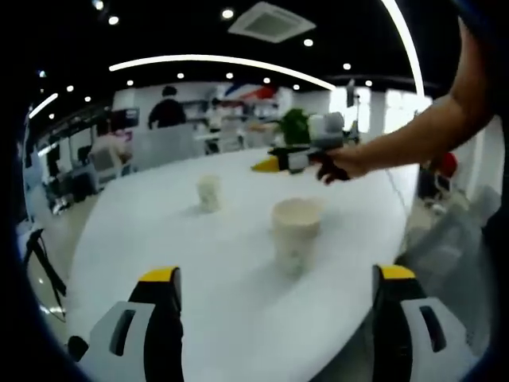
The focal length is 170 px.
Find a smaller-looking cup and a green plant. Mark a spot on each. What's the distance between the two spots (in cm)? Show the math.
Smaller-looking cup: pixel (208, 192), depth ~ 40.3 cm
Green plant: pixel (296, 125), depth ~ 75.2 cm
Gap across the image ~ 42.6 cm
Depth gap = 75.2 - 40.3 = 34.9 cm
Total distance = sqrt(gap across the image**2 + depth gap**2) = sqrt(42.6**2 + 34.9**2) = 55.1 cm
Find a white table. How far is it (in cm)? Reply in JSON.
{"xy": [159, 231], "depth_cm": 33.9}
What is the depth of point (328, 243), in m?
0.326
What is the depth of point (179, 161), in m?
1.019
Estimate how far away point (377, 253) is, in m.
0.283
